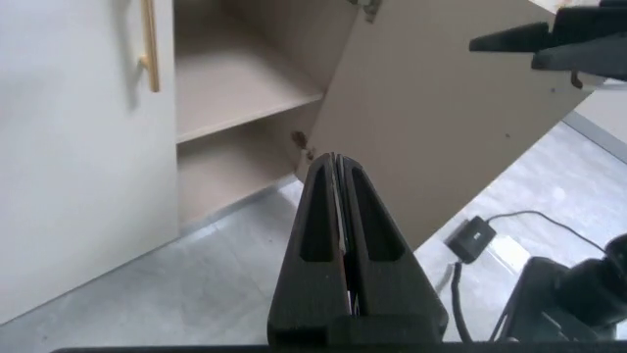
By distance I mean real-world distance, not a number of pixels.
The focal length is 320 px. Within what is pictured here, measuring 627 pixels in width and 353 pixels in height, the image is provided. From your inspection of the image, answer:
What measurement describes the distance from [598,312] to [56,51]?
0.760 meters

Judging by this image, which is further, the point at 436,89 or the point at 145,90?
the point at 436,89

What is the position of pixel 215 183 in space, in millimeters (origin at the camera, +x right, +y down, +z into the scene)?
(-246, 8, 808)

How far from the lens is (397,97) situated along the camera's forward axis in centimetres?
61.1

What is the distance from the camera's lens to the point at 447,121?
564mm

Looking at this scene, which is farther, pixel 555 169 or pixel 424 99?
pixel 555 169

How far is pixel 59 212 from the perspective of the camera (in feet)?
1.499

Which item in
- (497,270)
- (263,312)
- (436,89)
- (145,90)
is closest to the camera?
(145,90)

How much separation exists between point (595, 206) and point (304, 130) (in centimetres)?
167.0

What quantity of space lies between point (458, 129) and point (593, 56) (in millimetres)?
346

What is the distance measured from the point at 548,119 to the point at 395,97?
251 millimetres

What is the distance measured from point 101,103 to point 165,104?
0.079 m

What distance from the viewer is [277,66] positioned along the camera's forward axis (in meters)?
0.734

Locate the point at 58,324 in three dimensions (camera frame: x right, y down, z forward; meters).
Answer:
(-0.504, 0.284, 0.629)

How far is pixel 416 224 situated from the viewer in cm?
69.4

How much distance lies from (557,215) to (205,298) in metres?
1.537

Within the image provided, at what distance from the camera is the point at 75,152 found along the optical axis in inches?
15.92

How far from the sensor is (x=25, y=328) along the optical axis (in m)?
0.605

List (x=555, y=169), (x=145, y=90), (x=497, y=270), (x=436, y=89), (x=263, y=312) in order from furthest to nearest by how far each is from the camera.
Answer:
1. (x=555, y=169)
2. (x=497, y=270)
3. (x=263, y=312)
4. (x=436, y=89)
5. (x=145, y=90)

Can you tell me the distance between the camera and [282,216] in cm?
93.9

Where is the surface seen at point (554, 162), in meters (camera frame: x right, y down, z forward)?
(1.309, -0.100, 1.716)

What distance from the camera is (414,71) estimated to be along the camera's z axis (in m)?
0.568

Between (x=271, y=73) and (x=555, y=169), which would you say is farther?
(x=555, y=169)
